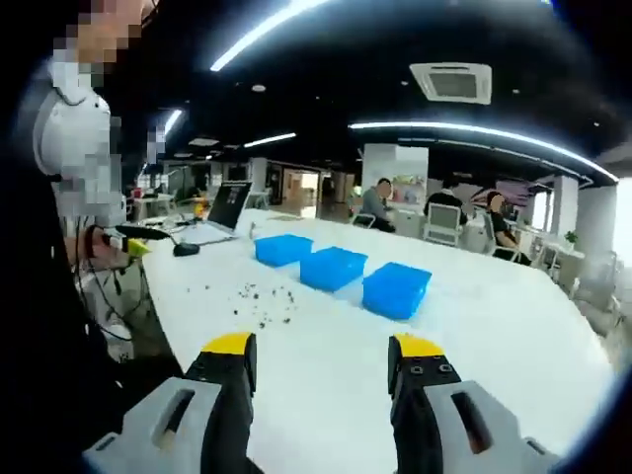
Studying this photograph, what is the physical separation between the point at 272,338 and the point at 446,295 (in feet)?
1.403

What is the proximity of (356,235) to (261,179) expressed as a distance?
4.437m

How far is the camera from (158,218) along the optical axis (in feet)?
3.862

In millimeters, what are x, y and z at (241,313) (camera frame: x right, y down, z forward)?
(-143, 135, 341)

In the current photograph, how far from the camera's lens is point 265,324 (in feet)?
1.051

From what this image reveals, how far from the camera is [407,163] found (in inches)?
152.05

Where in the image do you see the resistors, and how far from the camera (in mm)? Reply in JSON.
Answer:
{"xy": [256, 295], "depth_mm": 410}

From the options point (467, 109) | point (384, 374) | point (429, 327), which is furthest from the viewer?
point (467, 109)

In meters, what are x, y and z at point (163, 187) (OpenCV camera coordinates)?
(-4.213, -1.378, 4.315)

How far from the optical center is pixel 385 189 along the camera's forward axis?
309.5cm

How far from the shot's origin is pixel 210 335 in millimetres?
268

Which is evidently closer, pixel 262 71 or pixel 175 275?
pixel 175 275

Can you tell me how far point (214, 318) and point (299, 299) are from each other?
0.574 ft

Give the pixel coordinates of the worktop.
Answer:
(513, 315)

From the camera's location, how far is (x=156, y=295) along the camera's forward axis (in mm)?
331

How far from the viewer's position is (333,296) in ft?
1.438

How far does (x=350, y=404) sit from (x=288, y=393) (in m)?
0.072

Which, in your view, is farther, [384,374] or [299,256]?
[299,256]

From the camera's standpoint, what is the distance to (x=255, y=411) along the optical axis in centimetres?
16.0
